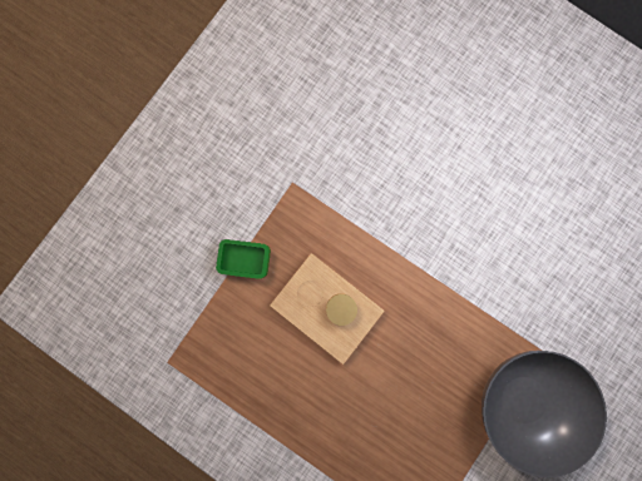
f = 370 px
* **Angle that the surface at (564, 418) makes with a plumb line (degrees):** 51
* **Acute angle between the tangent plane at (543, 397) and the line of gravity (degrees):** 88
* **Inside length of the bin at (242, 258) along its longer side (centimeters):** 7
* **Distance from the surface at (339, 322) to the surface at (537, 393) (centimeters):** 37
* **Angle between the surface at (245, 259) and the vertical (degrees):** 90
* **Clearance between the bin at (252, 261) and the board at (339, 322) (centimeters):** 4
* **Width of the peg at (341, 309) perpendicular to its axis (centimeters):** 5
